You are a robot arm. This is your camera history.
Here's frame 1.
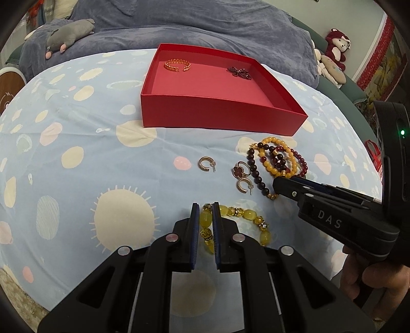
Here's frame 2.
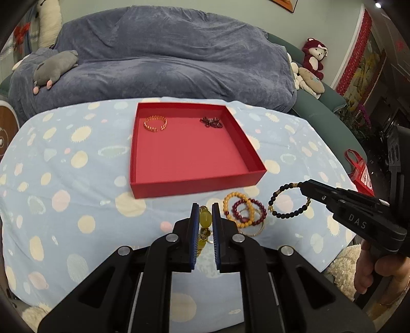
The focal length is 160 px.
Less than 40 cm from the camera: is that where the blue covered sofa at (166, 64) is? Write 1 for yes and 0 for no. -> 0
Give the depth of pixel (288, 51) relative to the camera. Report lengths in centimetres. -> 134.9 cm
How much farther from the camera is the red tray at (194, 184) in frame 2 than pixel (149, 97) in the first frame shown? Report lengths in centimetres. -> 10.3 cm
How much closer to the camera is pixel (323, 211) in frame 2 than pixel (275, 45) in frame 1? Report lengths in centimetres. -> 58.2 cm
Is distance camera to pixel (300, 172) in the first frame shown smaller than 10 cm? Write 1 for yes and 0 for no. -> 0
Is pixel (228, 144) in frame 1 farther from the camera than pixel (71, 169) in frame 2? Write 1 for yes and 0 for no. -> 0
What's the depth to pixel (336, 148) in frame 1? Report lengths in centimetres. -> 27.9 cm
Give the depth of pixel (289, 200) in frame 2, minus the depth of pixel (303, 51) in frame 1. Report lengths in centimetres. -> -58.8 cm
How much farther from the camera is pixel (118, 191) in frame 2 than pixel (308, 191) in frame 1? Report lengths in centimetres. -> 13.3 cm
